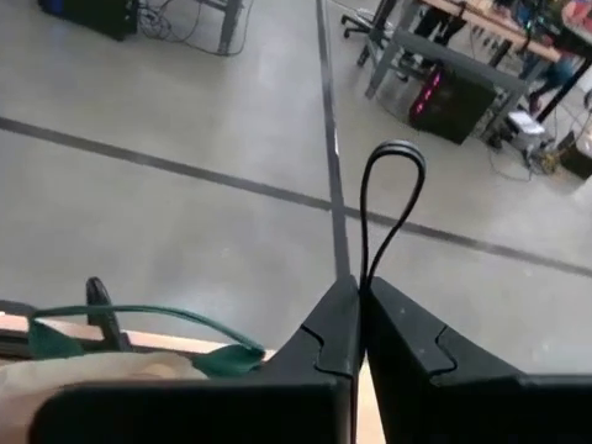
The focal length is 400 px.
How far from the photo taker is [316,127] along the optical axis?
8.530ft

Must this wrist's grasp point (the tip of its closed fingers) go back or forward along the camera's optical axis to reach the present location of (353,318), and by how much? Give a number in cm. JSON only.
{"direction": "back", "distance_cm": 3.1}

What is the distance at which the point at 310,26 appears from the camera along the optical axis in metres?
3.847

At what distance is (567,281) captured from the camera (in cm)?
238.1

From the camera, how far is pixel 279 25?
11.752 feet

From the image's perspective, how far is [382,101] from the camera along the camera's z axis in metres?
3.266

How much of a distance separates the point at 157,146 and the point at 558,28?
10.984 feet

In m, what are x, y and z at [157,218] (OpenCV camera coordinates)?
(-0.549, -0.012, 1.639)

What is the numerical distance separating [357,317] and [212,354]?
0.755 feet

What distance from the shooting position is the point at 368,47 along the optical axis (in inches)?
135.20

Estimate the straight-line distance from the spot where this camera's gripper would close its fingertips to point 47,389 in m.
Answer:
0.250

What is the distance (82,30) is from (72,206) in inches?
56.50

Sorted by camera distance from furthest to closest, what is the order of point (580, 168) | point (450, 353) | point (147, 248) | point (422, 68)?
point (580, 168), point (422, 68), point (147, 248), point (450, 353)

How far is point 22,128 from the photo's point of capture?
1731 millimetres

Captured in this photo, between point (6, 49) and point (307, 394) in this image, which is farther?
point (6, 49)

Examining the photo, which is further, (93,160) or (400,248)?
(400,248)

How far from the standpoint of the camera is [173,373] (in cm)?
28.9

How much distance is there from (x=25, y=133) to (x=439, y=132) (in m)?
2.731

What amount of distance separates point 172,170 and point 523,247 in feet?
7.104

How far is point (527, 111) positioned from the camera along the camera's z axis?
3.862 metres

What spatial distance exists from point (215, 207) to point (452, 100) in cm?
213.6

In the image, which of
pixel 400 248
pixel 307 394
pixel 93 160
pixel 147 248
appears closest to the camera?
pixel 307 394

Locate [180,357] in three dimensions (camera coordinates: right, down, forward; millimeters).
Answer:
(-80, 95, 286)

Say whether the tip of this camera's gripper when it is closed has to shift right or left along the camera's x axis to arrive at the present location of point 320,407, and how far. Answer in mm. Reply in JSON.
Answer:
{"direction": "left", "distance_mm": 17}

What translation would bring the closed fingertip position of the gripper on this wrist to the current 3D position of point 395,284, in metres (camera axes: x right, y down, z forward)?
(0.449, 0.274, 1.732)

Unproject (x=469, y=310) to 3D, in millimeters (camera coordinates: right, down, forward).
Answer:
(852, 433, 1890)

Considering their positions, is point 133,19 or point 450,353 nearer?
point 450,353
